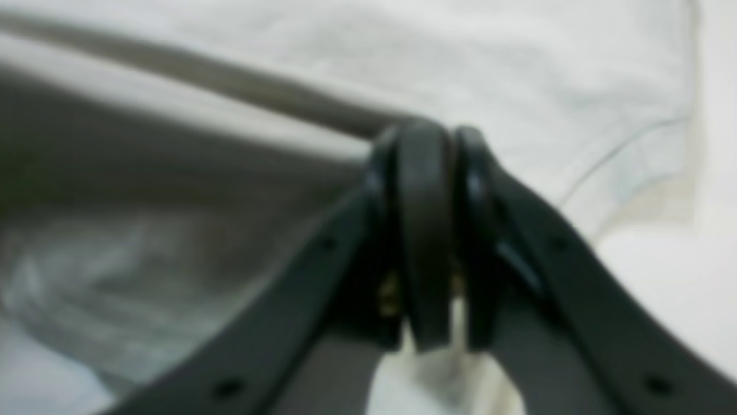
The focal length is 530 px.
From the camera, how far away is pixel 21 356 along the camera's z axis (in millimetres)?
200

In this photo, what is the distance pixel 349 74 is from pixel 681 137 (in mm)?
137

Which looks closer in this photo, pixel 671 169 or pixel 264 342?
pixel 264 342

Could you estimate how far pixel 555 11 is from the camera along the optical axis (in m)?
0.211

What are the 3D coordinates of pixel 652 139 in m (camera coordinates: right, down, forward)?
(0.116, -0.028, 0.202)

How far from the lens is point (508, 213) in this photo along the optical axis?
89 mm

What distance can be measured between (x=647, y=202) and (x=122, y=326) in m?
0.197

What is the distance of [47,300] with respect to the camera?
196 mm

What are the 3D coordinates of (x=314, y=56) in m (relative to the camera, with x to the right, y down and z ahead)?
(-0.020, -0.059, 0.216)

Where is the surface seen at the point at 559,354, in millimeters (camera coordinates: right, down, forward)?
(25, 19, 67)

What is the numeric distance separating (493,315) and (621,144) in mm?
140

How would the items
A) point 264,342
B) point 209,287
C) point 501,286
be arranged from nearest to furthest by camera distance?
point 264,342 → point 501,286 → point 209,287

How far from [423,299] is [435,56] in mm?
142

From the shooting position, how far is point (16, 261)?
19.9cm

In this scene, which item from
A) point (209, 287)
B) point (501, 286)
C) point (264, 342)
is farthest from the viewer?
point (209, 287)

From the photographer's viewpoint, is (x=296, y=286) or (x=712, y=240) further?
(x=712, y=240)

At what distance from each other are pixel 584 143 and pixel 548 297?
0.494 ft

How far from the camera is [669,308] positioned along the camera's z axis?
0.194m

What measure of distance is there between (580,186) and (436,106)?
0.065 metres

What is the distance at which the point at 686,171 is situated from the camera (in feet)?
0.655

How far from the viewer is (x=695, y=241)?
0.644ft

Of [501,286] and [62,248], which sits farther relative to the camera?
[62,248]

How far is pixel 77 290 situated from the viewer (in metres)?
0.194
